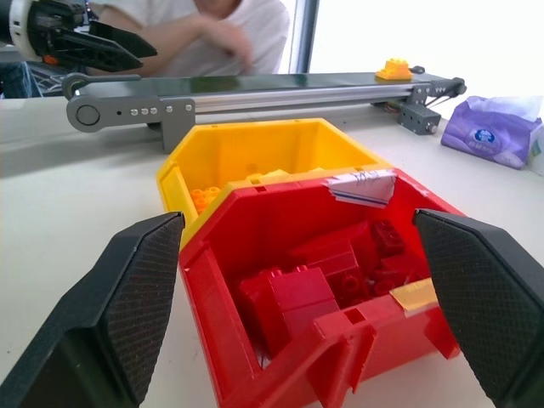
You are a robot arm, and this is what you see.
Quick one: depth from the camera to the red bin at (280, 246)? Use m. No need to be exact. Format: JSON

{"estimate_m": 0.23}

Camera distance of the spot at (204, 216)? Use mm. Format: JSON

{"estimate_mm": 216}

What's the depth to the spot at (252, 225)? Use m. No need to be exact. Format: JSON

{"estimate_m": 0.21}

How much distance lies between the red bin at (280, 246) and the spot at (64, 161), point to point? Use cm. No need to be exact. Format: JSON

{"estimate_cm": 31}

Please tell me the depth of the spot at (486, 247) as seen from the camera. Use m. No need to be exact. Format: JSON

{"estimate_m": 0.07}

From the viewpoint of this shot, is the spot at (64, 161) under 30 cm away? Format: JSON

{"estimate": false}

